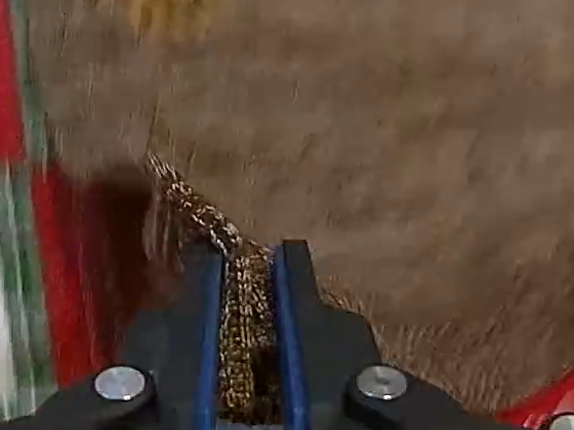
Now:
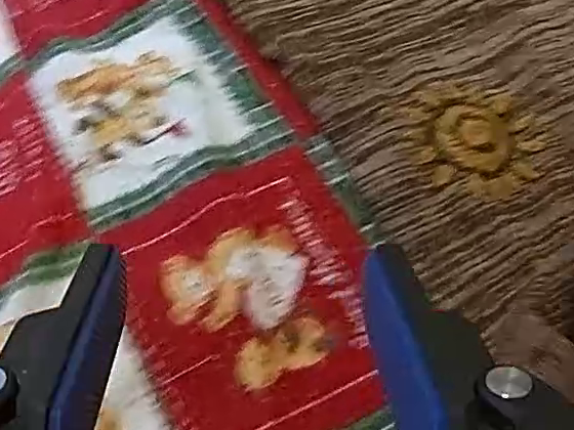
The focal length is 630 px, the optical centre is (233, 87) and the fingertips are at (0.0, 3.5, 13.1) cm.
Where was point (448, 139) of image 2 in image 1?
out of view
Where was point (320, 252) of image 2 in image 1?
out of view
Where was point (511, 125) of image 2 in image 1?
out of view
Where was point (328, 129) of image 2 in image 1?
out of view
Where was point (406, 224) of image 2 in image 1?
[50, 17]
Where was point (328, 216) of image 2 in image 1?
out of view
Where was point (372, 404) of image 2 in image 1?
out of view
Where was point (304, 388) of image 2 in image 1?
out of view
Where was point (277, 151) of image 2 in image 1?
out of view
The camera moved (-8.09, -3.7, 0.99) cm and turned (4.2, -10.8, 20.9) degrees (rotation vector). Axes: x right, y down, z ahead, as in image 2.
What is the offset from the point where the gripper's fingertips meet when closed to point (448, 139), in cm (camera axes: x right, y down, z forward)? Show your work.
Same point in image 1: out of view, so can't triangulate
Estimated depth ≈ 21.4 cm
Right of the camera ≈ 7.6 cm
Down from the camera ≈ 1.9 cm
Offset = (right, down, depth) − fingertips = (7.6, 1.9, 21.4) − (0.0, 3.5, 13.1) = (7.6, -1.6, 8.3) cm
Is that point where the fingertips would close? no
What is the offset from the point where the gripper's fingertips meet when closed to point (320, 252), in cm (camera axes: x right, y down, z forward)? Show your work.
Same point in image 1: out of view, so can't triangulate
Estimated depth ≈ 19.6 cm
Right of the camera ≈ 2.8 cm
Down from the camera ≈ 5.3 cm
Offset = (right, down, depth) − fingertips = (2.8, 5.3, 19.6) − (0.0, 3.5, 13.1) = (2.8, 1.8, 6.5) cm
Is that point where the fingertips would close? no
